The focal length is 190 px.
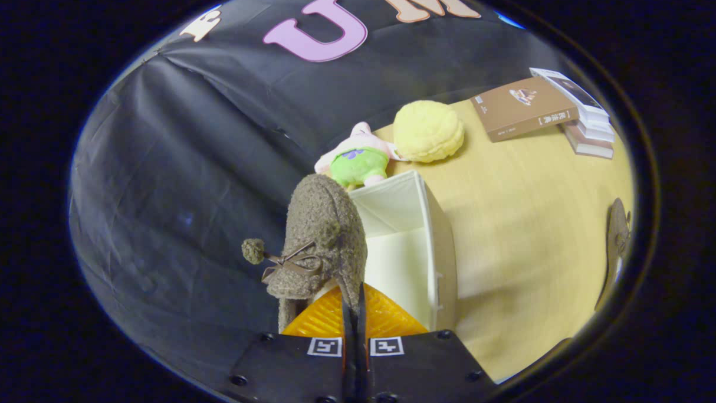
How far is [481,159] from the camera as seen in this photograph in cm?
33.7

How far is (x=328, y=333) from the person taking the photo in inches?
2.93

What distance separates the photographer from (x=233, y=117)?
57.4cm

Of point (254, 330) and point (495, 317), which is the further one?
point (254, 330)

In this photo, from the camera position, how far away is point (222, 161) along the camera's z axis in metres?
0.59

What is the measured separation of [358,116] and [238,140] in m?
0.47

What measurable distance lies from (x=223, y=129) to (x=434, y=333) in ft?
2.76

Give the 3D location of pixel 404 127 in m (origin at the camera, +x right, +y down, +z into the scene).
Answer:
(0.098, -0.181, 0.375)

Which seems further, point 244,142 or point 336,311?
point 244,142

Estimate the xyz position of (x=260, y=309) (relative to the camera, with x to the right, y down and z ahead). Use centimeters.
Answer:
(-39.8, 50.0, 59.9)

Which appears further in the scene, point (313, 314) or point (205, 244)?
point (205, 244)

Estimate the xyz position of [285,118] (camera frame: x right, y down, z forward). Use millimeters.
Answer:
(-284, -381, 668)

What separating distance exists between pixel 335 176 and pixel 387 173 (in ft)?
0.42

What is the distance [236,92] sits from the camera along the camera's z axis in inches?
20.68

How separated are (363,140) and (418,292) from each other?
15.12 inches

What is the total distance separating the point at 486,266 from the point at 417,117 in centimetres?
34.8

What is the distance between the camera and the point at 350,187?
0.47m

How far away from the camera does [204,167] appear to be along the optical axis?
0.53 meters

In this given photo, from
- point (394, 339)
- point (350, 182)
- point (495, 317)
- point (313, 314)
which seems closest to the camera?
point (394, 339)

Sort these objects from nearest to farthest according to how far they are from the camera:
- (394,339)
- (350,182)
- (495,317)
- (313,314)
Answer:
(394,339) < (313,314) < (495,317) < (350,182)

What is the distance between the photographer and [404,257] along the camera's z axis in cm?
32.2

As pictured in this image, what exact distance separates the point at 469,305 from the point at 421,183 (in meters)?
0.24

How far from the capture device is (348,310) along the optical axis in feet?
0.33
